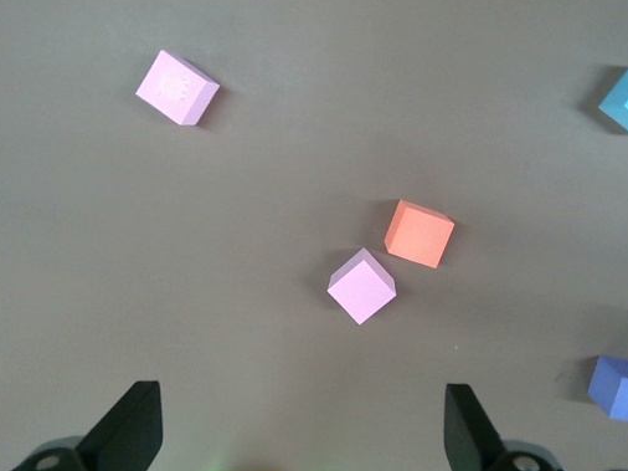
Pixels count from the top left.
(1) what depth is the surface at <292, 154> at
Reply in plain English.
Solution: Estimated at 62.1 centimeters.
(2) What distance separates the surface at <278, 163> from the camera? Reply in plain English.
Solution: Roughly 62.5 centimeters from the viewpoint.
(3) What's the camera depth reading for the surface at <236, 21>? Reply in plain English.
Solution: 59.0 centimeters or so.
